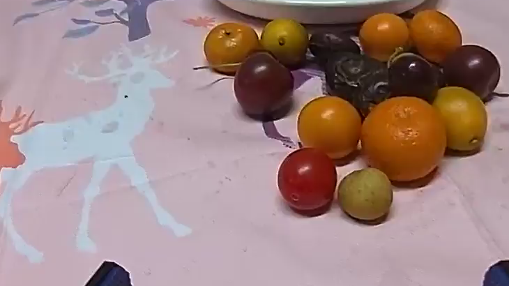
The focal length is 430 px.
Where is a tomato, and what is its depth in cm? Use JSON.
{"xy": [306, 174], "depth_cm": 20.4}
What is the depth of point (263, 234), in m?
0.20
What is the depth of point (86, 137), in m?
0.27
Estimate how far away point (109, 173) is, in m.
0.24
